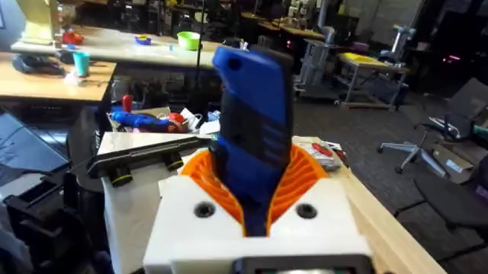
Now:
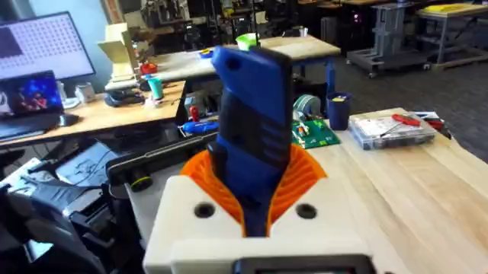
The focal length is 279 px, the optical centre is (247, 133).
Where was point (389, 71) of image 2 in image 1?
[306, 98]
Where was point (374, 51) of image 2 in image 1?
[299, 78]
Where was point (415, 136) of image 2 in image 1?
[327, 164]
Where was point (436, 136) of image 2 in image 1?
[341, 167]
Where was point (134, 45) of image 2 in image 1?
[59, 7]
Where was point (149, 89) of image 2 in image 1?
[71, 62]
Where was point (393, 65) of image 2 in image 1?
[311, 95]
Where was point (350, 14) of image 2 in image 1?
[284, 39]
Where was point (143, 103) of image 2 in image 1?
[63, 77]
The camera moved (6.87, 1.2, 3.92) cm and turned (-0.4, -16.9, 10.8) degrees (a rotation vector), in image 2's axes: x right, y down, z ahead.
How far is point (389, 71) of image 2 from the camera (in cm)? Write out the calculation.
Same point in image 1: (306, 98)
Lens distortion: small
Without the rotation = (306, 98) rotated by (0.4, 16.9, -10.8) degrees = (391, 72)
Parallax in x = 391 - 389 = 2 px, too small to triangulate
Depth by eye: about 332.9 cm
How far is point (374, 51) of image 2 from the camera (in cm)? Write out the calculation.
Same point in image 1: (299, 78)
Lens distortion: small
Without the rotation = (299, 78) rotated by (0.4, 16.9, -10.8) degrees = (378, 52)
Parallax in x = 378 - 374 = 4 px, too small to triangulate
Depth by eye: about 352.7 cm
